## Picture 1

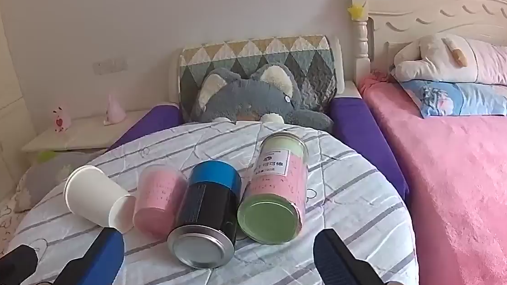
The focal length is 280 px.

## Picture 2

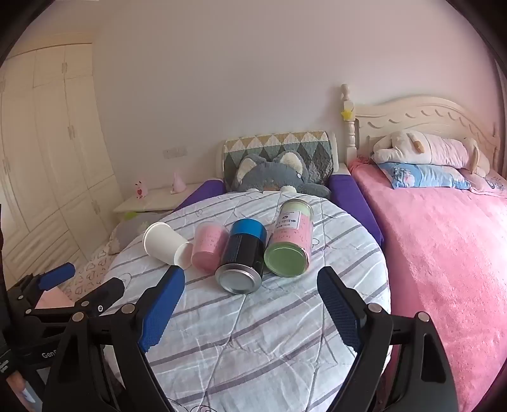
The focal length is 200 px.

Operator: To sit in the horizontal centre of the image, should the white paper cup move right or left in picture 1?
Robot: right
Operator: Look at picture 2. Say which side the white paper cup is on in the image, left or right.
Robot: left
